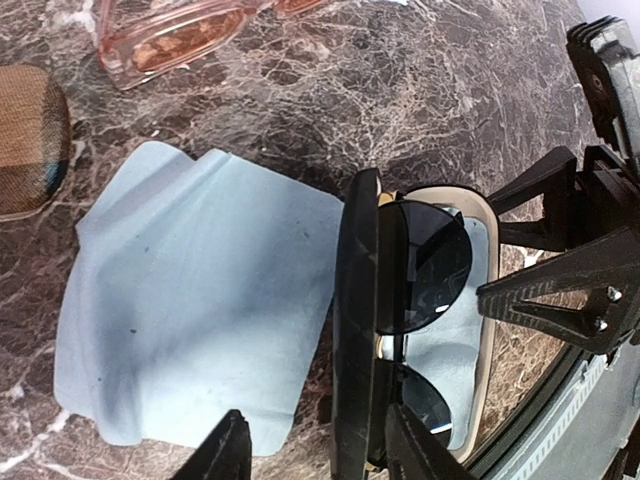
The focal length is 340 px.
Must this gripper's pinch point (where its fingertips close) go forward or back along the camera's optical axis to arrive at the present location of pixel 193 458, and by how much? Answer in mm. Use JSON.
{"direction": "back", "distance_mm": 28}

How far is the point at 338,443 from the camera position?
0.382 feet

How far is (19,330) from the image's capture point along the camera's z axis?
111 mm

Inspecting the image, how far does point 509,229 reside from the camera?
183 mm

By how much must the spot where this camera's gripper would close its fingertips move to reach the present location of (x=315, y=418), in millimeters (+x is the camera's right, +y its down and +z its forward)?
(0, 39, 73)

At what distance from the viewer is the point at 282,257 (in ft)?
0.52

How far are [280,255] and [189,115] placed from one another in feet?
0.25

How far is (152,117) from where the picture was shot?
0.14 meters

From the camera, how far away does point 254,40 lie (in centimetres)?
15.2

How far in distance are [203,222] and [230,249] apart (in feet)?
0.06

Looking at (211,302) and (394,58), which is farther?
(394,58)

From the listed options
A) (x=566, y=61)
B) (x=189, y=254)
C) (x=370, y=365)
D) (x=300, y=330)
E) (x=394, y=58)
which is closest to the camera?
(x=370, y=365)

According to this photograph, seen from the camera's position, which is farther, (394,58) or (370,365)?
(394,58)

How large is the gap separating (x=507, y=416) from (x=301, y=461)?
7.34 inches

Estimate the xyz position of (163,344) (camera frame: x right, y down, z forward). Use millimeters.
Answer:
(-65, 45, 137)

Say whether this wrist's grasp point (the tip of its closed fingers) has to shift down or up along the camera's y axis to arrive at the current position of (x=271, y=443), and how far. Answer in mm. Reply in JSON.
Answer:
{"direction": "down", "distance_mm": 50}

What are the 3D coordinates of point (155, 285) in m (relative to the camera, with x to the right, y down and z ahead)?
(-0.066, 0.019, 0.135)

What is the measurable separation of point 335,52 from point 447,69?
0.284 feet

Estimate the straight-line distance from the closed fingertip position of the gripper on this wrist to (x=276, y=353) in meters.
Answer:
0.07

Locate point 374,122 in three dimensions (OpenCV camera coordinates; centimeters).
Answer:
(3.4, -6.5, 17.7)

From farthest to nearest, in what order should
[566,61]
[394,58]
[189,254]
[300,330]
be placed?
[566,61] > [394,58] > [300,330] > [189,254]

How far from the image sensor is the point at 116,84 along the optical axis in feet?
0.42

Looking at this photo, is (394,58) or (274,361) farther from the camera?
(394,58)

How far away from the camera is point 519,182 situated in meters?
0.17

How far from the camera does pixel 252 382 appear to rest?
0.15 m

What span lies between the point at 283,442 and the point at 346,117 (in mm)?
173

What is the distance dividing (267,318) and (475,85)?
0.690 ft
